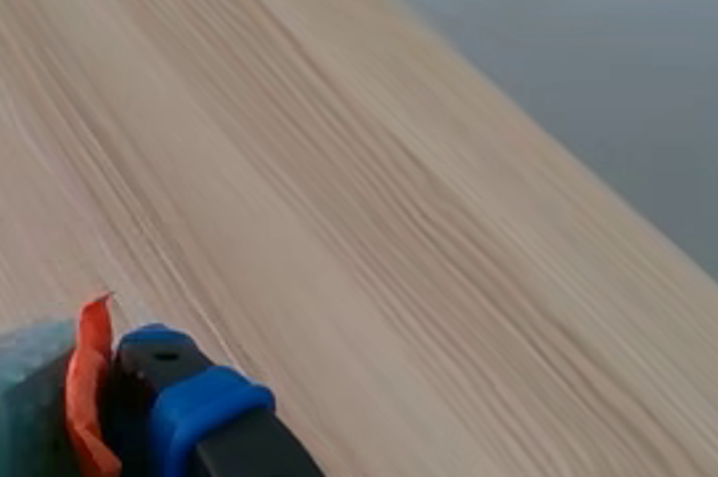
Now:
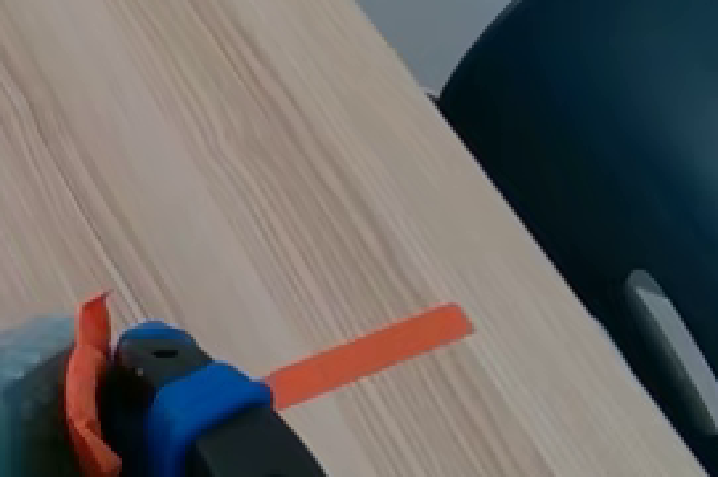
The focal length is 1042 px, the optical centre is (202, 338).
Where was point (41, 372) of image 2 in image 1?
on the gripper
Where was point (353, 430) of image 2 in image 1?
out of view
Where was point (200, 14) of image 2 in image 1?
[504, 312]
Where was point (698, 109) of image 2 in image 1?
out of view
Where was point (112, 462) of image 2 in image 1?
on the gripper
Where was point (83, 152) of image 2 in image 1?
out of view
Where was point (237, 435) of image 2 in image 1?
on the gripper
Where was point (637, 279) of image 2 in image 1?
out of view
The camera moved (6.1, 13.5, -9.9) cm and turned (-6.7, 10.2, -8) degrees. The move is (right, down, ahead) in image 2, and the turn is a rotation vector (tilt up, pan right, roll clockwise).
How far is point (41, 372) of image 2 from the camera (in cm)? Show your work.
In image 1: it moves with the camera, so can't triangulate
Depth: about 11.3 cm
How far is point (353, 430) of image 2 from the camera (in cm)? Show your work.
In image 1: out of view, so can't triangulate
Depth: about 49.4 cm
